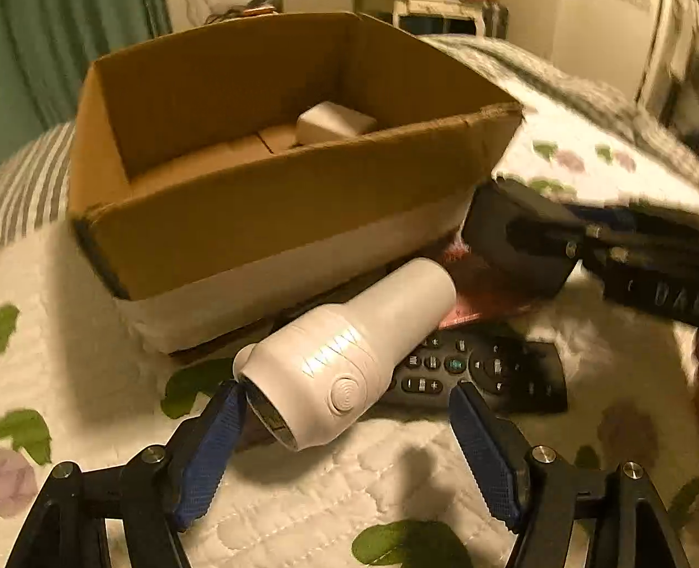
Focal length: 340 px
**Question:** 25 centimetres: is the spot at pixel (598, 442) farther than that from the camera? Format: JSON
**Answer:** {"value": false}

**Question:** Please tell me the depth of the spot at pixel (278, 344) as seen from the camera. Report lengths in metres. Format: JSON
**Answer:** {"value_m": 0.105}

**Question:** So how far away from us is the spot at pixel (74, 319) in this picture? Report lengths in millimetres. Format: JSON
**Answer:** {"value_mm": 154}

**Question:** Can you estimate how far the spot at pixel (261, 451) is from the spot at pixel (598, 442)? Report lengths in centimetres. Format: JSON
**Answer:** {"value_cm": 15.3}

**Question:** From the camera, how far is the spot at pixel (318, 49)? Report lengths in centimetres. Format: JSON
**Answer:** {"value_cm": 23.8}

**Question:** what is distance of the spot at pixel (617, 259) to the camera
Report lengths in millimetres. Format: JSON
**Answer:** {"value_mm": 89}

